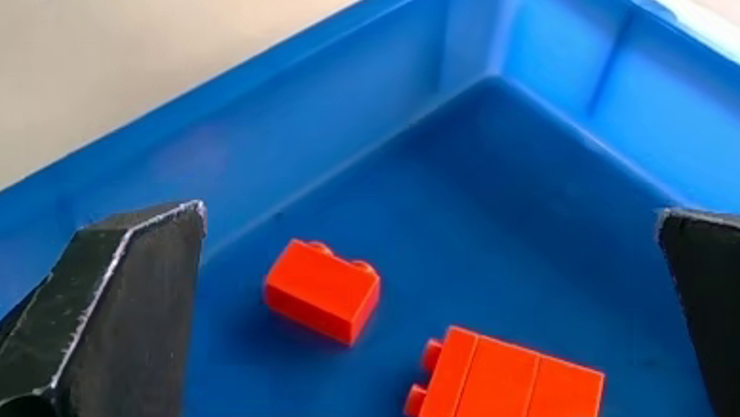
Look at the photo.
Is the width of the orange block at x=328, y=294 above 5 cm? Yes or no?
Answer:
No.
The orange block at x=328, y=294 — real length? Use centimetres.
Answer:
Estimated 3 cm.
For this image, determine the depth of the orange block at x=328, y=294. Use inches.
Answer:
It's roughly 9 in from the lens.
